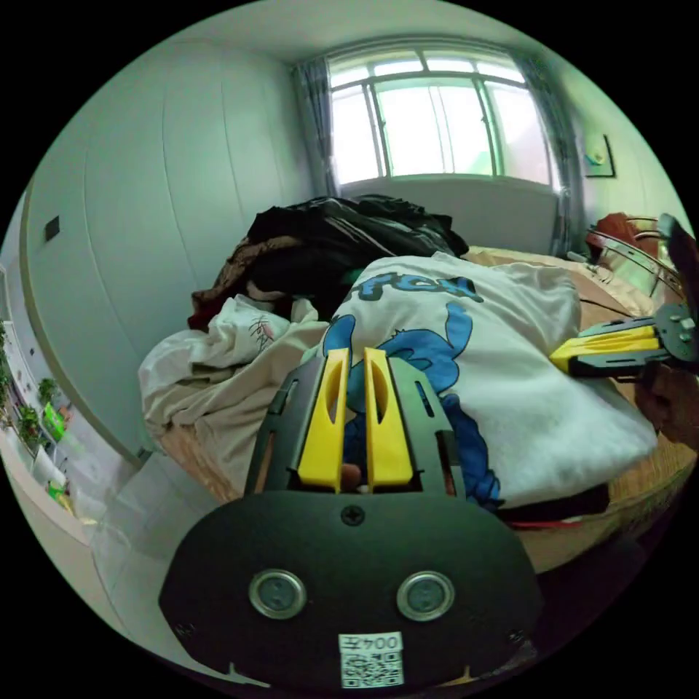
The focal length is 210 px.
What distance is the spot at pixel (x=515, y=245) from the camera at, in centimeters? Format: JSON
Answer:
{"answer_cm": 175.1}
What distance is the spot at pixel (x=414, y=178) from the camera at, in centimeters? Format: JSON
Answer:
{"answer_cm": 177.4}
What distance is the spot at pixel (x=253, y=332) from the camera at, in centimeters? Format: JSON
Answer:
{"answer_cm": 43.7}
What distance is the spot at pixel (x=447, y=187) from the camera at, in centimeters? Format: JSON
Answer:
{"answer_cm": 170.0}
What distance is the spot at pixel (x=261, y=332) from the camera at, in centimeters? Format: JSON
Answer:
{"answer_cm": 44.2}
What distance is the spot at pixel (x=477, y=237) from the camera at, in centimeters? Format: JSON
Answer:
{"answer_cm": 189.4}
